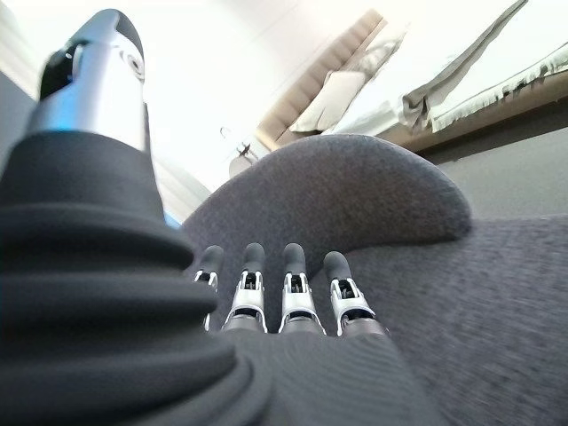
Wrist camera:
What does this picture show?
A robotic hand with dark fingertips and metallic finger joints reaches toward a grey upholstered seat in a room with a bed.

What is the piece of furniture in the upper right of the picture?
A bed with white bedding

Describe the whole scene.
The view is tilted and looks along a black and silver robotic hand, with its thumb large and blurry on the left and four fingers pointing at grey upholstered furniture. Behind that is a bed with white bedding and a beige padded headboard. The wall is pale and brightly lit.

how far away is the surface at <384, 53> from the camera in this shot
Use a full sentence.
In camera coordinates, the surface at <384, 53> has a depth of 7.8 feet.

